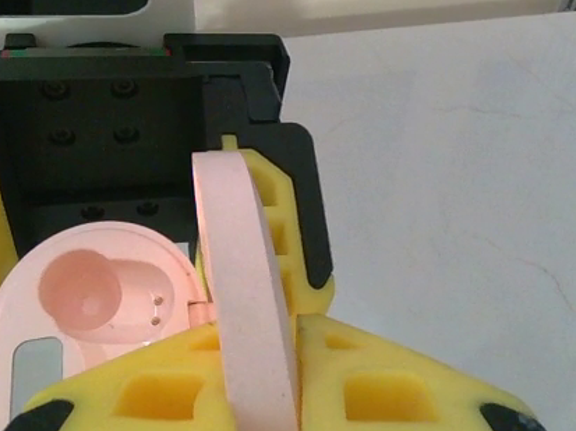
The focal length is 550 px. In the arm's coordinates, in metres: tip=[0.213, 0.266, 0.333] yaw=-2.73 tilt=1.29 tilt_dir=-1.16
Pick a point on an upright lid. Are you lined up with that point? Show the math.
Upright lid: at (241, 285)
Spot straight below the gripper: (274, 341)
Offset right in the image ≈ -0.004 m
Offset up in the image ≈ -0.007 m (measured in the arm's xy plane; from this camera angle, the point appears above the landing spot)
Image right, in the arm's axes = (cos(yaw), sin(yaw)) = (cos(-2.73), sin(-2.73)) = (-0.916, -0.400)
Image up, in the arm's axes = (-sin(yaw), cos(yaw)) = (0.400, -0.916)
Move = offset right * image right + offset up * image up = -0.004 * (-0.916, -0.400) + (-0.007) * (0.400, -0.916) = (0.001, 0.008) m
Goal = tip + move = (0.213, 0.266) + (0.001, 0.008) = (0.214, 0.274) m
Length of the move = sqrt(0.001^2 + 0.008^2) = 0.008 m
Lined up (within 0.02 m)? 0.008 < 0.02, so yes
